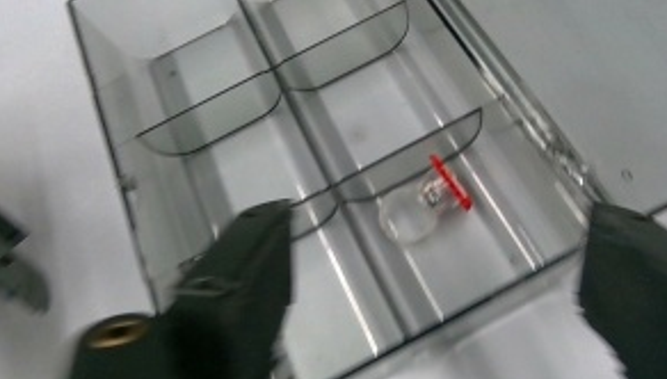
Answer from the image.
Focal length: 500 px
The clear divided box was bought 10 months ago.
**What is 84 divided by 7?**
84 divided by 7 is 12.

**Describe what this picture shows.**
A clear plastic box with divided compartments sits on a pale surface between dark gripper fingers, with a small clear object with a red part in one compartment.

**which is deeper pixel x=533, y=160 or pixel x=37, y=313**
pixel x=37, y=313

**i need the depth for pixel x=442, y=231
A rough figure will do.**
18 centimeters

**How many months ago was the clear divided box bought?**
10 months ago

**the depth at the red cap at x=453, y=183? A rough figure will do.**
18 centimeters

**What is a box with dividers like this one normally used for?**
It is normally used for storing and sorting small items.

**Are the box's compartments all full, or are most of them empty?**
Most of the compartments are empty.

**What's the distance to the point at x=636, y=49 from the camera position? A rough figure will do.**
19 centimeters

